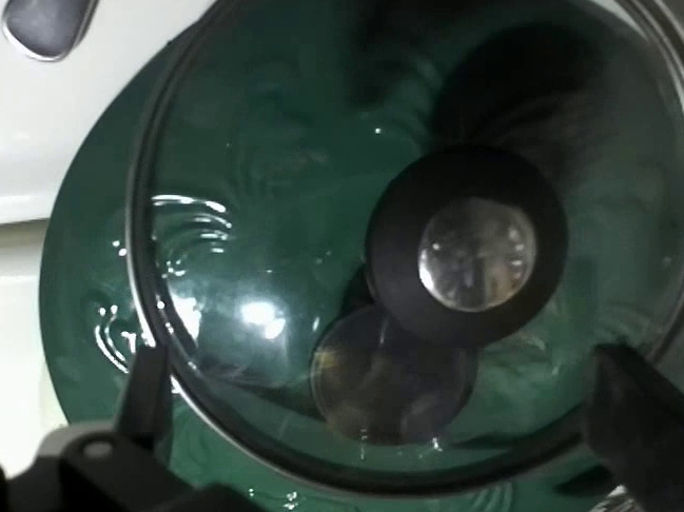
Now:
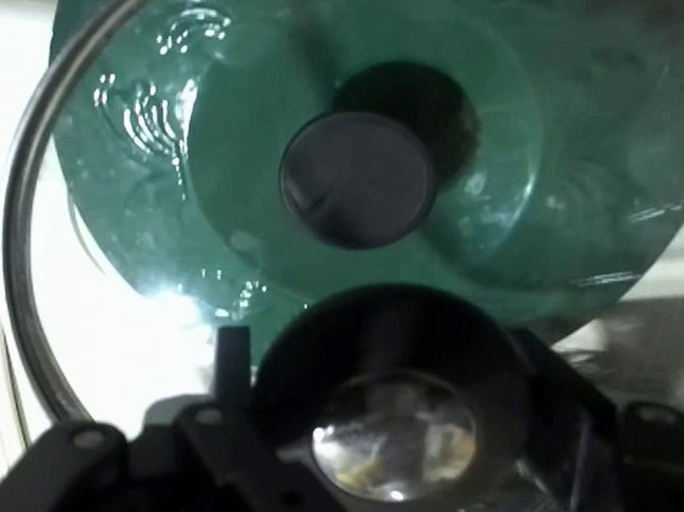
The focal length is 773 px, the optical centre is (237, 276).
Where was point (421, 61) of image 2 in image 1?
hidden
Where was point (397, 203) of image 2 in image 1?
[440, 385]
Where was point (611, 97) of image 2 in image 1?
[619, 238]
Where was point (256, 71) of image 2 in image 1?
[262, 277]
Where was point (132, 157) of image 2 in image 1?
hidden
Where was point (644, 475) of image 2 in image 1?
on the gripper
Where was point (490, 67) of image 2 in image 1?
hidden
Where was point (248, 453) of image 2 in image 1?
on the gripper
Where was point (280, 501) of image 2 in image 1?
on the gripper
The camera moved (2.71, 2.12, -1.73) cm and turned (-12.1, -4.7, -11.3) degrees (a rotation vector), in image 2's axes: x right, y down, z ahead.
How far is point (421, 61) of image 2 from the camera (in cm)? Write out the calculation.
Match in image 1: hidden, so can't triangulate
Depth ≈ 25.2 cm
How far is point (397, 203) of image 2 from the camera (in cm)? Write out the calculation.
Match in image 1: (440, 385)
Lens distortion: small
Corrected for the turn = (440, 385) rotated by (12.1, 4.7, 11.3) degrees = (496, 267)
Shift in x = 496 - 397 = 99 px
Pixels from centre = 496 - 237 = 259 px
Depth = (focal length * move right - pixels from centre * move ahead) / shift = (773 * 2.71 - 259 * (-1.73)) / 99 = (2094.83 - (-448.07)) / 99 = 2542.9 / 99 = 25.7 cm
